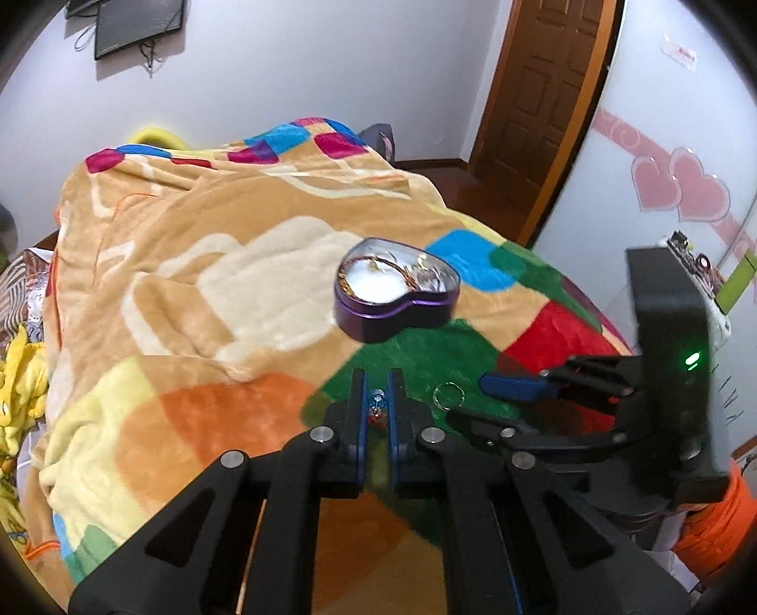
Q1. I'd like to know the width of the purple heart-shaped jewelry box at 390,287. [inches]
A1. I'd say 3.7 in.

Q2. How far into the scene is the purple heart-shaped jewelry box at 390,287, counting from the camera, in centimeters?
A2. I'd say 23.9 cm.

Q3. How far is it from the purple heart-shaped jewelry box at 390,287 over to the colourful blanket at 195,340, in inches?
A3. 6.5 in or so.

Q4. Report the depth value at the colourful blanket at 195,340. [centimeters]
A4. About 19.4 cm.

